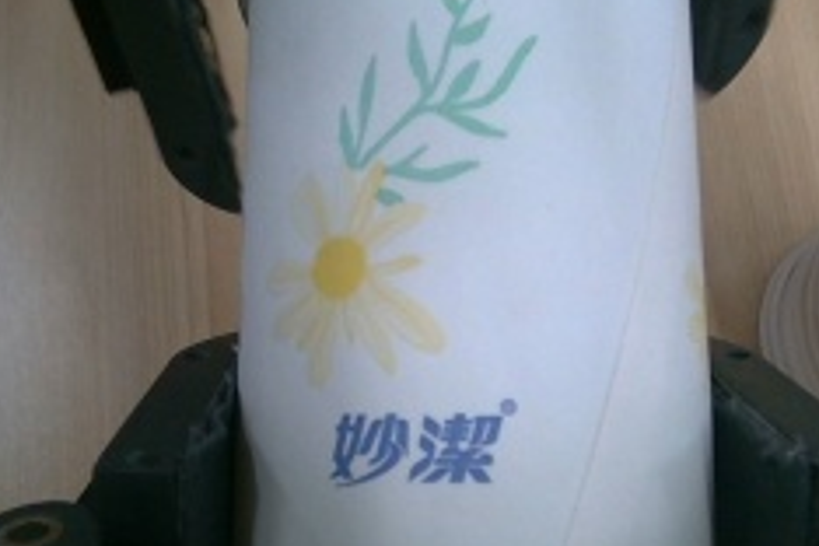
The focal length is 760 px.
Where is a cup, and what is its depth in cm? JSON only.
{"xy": [474, 358], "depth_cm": 7.2}
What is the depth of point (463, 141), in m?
0.07
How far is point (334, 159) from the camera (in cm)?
7.5
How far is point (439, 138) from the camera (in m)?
0.07
